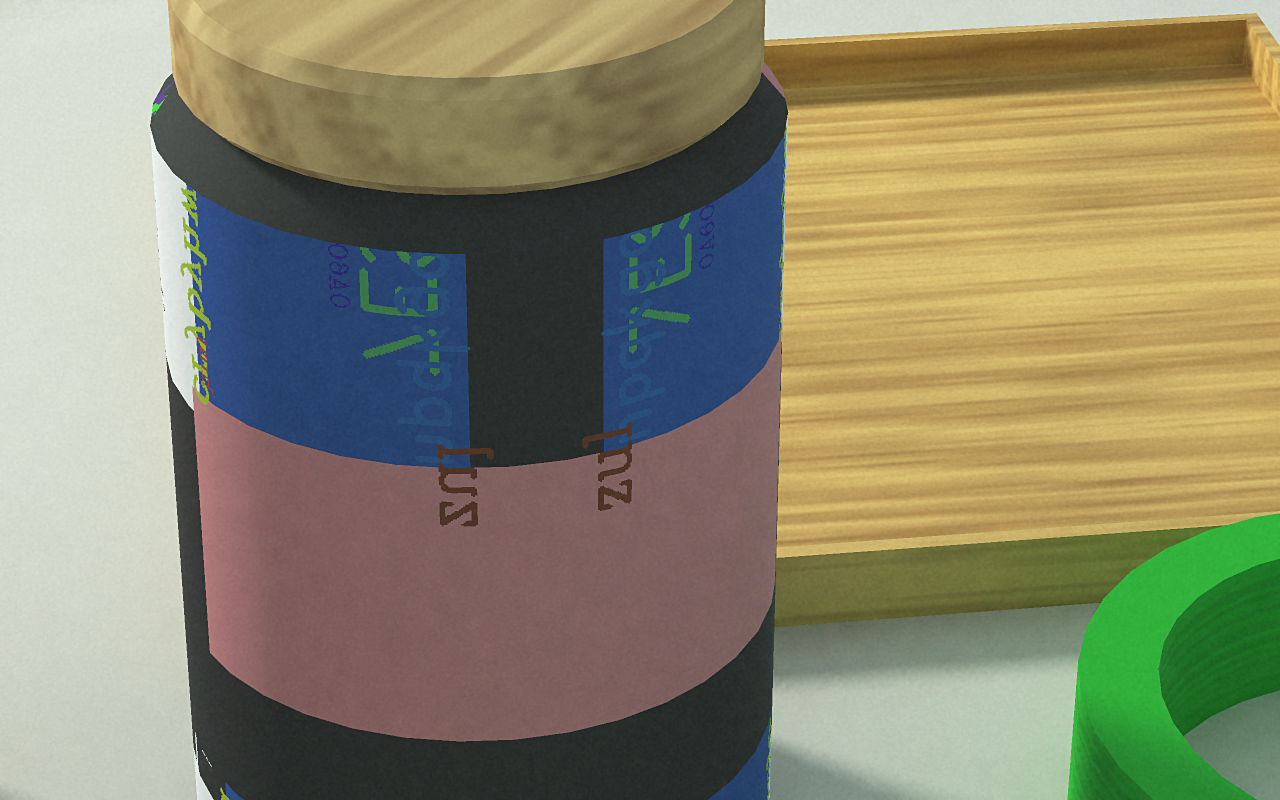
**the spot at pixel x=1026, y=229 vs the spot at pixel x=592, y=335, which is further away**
The spot at pixel x=1026, y=229.

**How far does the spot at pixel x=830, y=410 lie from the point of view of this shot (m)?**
About 0.604 m.

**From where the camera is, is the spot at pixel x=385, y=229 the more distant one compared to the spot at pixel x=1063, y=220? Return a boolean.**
False

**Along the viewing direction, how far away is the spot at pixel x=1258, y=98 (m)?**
About 0.711 m.

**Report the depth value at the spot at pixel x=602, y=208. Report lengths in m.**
About 0.422 m.

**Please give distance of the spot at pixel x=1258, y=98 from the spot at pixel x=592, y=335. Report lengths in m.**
About 0.316 m.

